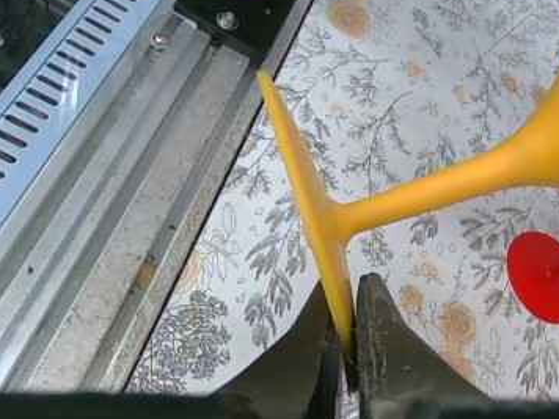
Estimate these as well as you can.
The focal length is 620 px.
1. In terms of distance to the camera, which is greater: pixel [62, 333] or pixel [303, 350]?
pixel [62, 333]
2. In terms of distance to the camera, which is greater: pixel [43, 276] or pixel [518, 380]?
pixel [518, 380]
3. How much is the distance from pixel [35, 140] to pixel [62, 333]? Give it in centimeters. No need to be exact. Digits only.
11
